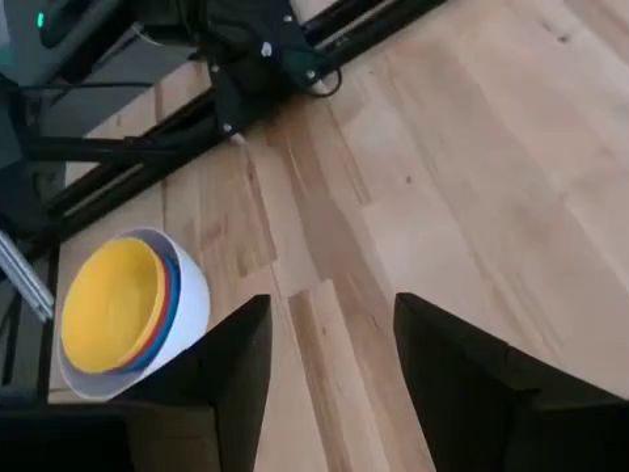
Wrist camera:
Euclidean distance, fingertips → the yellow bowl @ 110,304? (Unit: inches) 13.6 inches
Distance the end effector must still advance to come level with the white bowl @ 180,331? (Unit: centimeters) 20.7 centimeters
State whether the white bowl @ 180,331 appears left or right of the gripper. left
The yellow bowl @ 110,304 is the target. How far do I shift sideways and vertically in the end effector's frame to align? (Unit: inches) 7.5 inches to the left and 5.6 inches down
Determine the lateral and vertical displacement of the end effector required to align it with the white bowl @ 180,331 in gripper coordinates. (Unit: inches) 4.4 inches to the left and 5.6 inches down
